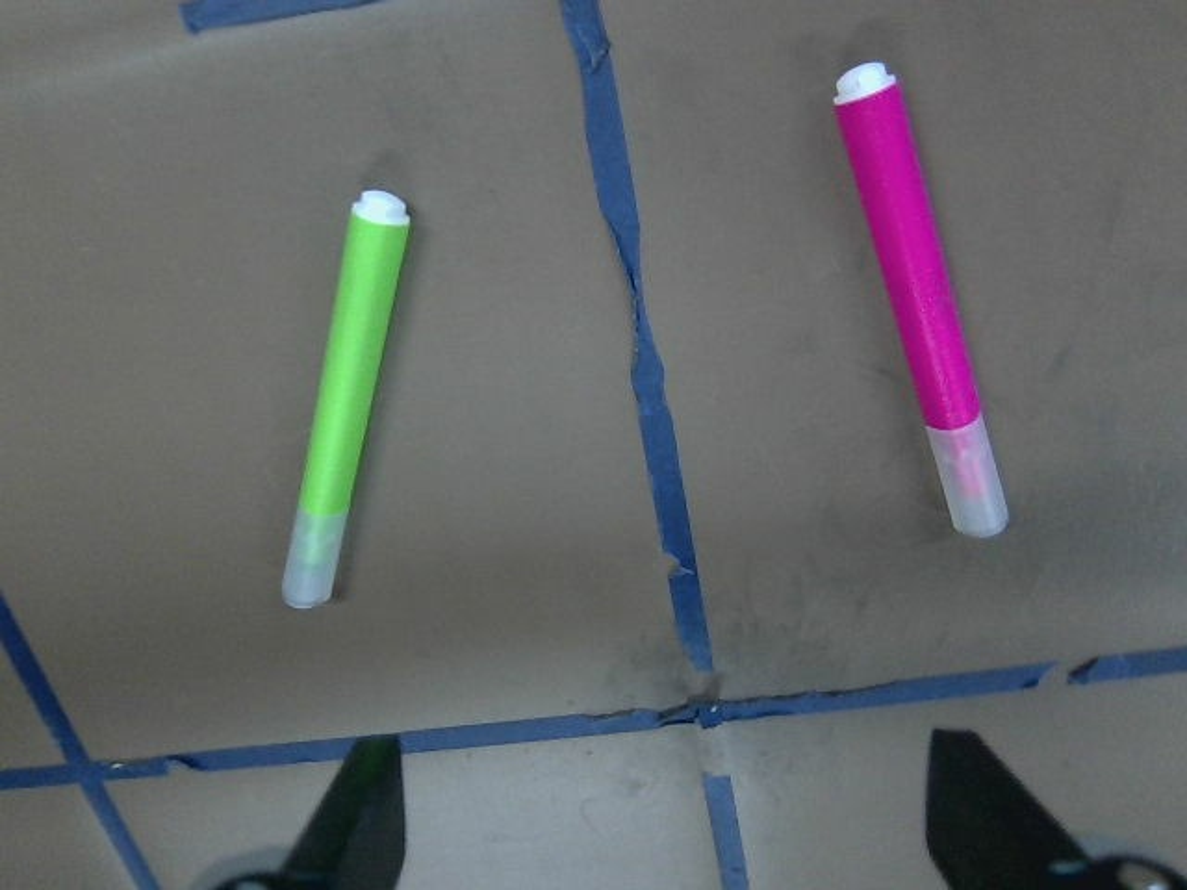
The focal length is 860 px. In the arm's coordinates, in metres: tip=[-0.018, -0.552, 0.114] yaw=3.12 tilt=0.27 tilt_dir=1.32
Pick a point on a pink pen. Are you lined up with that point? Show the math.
Pink pen: at (872, 110)
Spot straight below the gripper: (657, 506)
Gap right in the image ≈ 0.052 m
Gap up in the image ≈ 0.114 m
Image right, in the arm's axes = (cos(yaw), sin(yaw)) = (cos(3.12), sin(3.12)) = (-1.000, 0.022)
Image up, in the arm's axes = (-sin(yaw), cos(yaw)) = (-0.022, -1.000)
Move = gap right × image right + gap up × image up = 0.052 × (-1.000, 0.022) + 0.114 × (-0.022, -1.000) = (-0.055, -0.113) m
Target = tip + move = (-0.018, -0.552) + (-0.055, -0.113) = (-0.073, -0.665) m
Distance to move = √((-0.055)² + (-0.113)²) = 0.126 m
Lined up (within 0.02 m)? 0.126 ≥ 0.02, so no
